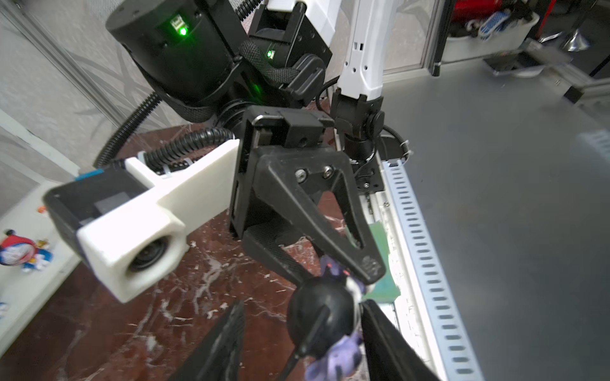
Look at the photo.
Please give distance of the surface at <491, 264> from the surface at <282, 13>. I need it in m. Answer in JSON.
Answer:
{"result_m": 0.414}
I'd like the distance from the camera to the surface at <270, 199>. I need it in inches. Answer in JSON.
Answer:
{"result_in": 4.7}
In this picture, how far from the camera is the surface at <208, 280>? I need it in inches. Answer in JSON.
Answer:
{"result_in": 15.2}
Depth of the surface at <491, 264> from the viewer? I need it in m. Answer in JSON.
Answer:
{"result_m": 0.319}
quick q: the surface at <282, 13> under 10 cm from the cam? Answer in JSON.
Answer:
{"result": false}
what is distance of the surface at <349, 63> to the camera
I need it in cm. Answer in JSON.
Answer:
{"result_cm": 33.0}
